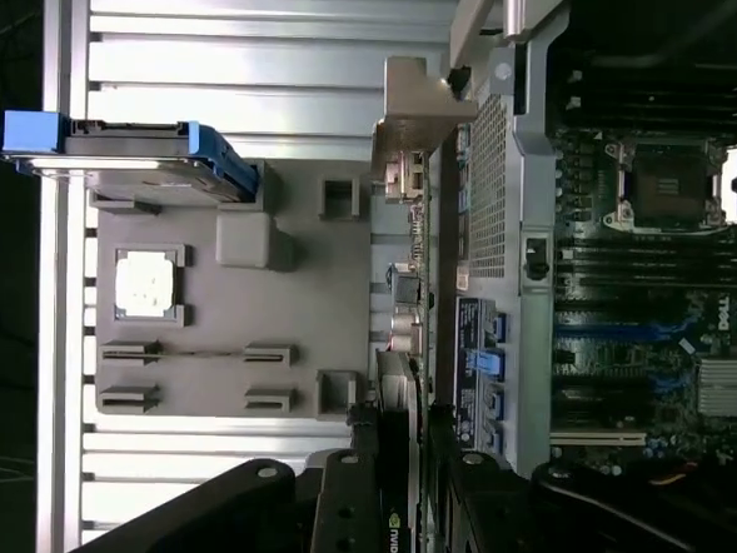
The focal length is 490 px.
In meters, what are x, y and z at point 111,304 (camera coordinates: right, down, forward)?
(-0.202, 0.022, 0.388)

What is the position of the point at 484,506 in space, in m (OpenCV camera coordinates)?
(0.021, 0.042, 0.088)

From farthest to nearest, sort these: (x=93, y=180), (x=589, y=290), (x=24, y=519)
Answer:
(x=24, y=519) > (x=589, y=290) > (x=93, y=180)

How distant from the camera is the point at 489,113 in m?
0.294

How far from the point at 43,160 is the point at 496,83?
0.233 m

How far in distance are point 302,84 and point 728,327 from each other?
0.393 meters

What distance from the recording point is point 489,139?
0.960 ft

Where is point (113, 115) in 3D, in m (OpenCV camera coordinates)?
(-0.209, -0.132, 0.403)

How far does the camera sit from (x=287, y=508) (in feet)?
0.323

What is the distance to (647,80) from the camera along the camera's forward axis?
382mm

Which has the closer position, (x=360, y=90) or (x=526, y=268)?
(x=526, y=268)

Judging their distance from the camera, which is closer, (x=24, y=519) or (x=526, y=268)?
(x=526, y=268)

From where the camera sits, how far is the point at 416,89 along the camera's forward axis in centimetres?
12.5

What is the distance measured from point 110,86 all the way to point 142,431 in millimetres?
284

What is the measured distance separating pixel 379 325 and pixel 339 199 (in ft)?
0.348

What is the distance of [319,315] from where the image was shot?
0.395m

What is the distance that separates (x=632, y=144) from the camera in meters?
0.381

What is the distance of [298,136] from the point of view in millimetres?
401

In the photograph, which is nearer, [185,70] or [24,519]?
[185,70]

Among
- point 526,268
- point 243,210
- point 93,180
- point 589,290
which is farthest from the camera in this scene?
point 589,290

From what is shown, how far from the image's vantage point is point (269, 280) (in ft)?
1.292

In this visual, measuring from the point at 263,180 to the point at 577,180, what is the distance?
0.240 m

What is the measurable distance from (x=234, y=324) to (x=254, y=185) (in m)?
0.114
